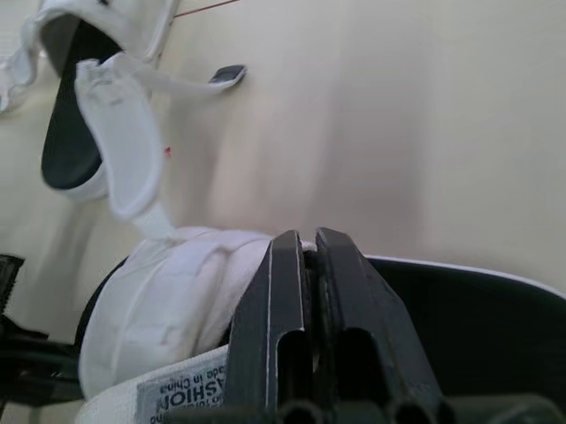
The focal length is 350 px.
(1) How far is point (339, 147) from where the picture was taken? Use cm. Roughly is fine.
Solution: It's 17 cm away.
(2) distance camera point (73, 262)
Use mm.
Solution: I'd say 255 mm.
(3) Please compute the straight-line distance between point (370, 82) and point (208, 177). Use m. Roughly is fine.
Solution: roughly 0.11 m
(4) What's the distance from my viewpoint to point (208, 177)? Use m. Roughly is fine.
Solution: It's 0.22 m away.
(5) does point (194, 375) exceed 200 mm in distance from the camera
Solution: nope
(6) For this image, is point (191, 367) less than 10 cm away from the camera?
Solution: yep
